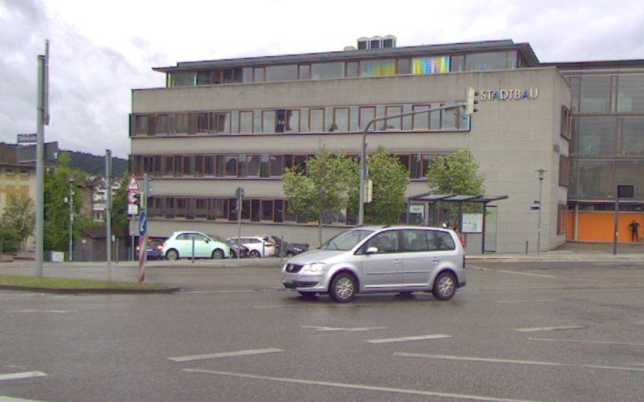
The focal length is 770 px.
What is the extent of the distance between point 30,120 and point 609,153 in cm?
5250

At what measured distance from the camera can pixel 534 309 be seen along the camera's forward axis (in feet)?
47.5

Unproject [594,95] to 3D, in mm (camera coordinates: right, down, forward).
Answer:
(21320, -7872, 61648)

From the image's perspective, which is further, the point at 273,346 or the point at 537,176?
the point at 537,176

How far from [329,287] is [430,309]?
4.42m

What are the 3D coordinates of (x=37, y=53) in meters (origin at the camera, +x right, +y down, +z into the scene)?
(-6.79, -3.37, 18.29)

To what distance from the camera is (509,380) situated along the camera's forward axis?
771 centimetres

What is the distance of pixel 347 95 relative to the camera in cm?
5520

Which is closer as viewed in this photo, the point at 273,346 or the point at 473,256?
the point at 273,346

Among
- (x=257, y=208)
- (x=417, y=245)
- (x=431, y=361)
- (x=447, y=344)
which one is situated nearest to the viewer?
(x=431, y=361)

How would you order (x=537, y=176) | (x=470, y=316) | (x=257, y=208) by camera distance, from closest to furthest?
(x=470, y=316) < (x=537, y=176) < (x=257, y=208)

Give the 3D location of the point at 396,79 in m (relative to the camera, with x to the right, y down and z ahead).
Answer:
(5.09, -8.04, 53.83)

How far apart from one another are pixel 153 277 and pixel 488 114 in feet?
121

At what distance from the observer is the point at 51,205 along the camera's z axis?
66783mm

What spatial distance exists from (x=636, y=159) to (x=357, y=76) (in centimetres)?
2318

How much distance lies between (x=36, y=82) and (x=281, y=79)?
130 feet

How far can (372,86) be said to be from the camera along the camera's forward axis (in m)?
54.5

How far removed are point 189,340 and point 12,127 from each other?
37.2 ft

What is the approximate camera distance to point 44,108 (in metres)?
17.4

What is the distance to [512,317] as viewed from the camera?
13.4 m

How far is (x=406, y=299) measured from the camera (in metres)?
15.6

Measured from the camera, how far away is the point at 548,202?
166 ft

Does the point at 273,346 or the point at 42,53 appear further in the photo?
the point at 42,53
